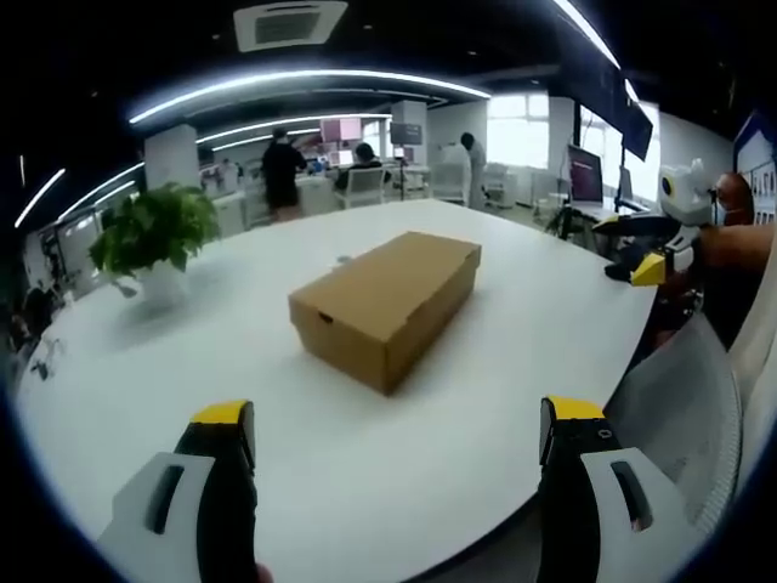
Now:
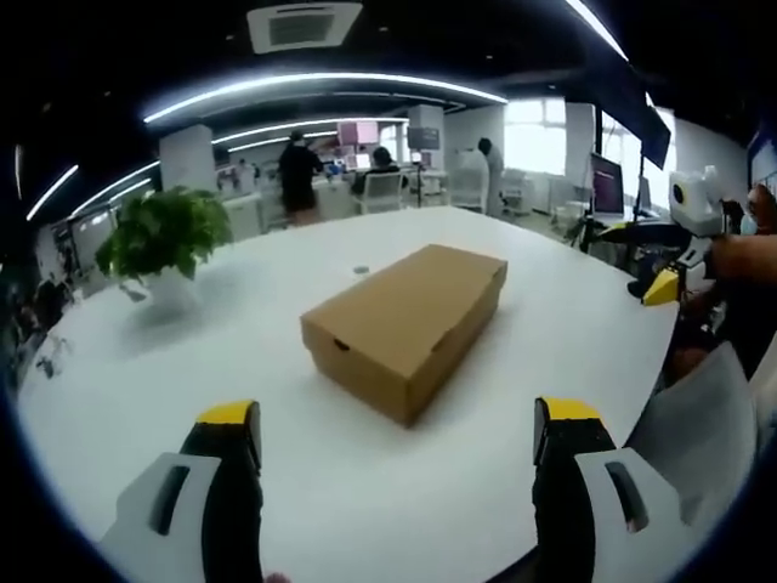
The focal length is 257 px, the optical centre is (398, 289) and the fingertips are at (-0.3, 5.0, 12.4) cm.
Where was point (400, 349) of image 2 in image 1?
[378, 318]
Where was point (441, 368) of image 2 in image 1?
[417, 338]
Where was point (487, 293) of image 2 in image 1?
[461, 271]
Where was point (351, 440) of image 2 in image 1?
[335, 409]
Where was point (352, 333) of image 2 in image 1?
[335, 307]
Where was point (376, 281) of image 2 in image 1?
[357, 263]
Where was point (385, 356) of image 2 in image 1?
[364, 324]
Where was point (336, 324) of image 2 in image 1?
[320, 301]
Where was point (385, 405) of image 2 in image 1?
[365, 374]
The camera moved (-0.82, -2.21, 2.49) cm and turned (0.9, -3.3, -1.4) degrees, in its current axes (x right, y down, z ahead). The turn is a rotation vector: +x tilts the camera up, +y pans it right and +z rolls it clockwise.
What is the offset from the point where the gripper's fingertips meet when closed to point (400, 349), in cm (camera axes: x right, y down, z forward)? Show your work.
Same point in image 1: (378, 318)
Lens distortion: small
Corrected for the turn = (378, 318) rotated by (-0.9, 3.3, 1.4) degrees = (392, 322)
Disparity in y = 322 - 349 = -27 px
Pixels from centre = 322 - 289 = 33 px
Depth = (focal length * move down - pixels from centre * move ahead) / disparity = (257 * (-2.21) - 33 * 2.49) / (-27) = (-567.97 - 82.17) / (-27) = -650.14 / (-27) = 24.1 cm
Right of the camera = (x - centre x) * depth / focal length = (400 - 398) * 24.1 / 257 = 0.2 cm
Down from the camera = (y - centre y) * depth / focal length = (349 - 289) * 24.1 / 257 = 5.6 cm
From the fingertips = (right, down, depth) - fingertips = (0.2, 5.6, 24.1) - (-0.3, 5.0, 12.4) = (0.5, 0.6, 11.7) cm
Between the fingers? no
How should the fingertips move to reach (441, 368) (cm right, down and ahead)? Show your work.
Same point in image 1: (417, 338)
Lens distortion: too large to triangulate
Estimated depth ~ 27.2 cm
Right of the camera ~ 4.8 cm
Down from the camera ~ 8.7 cm
From the fingertips = (right, down, depth) - fingertips = (4.8, 8.7, 27.2) - (-0.3, 5.0, 12.4) = (5.1, 3.7, 14.8) cm
Between the fingers? no
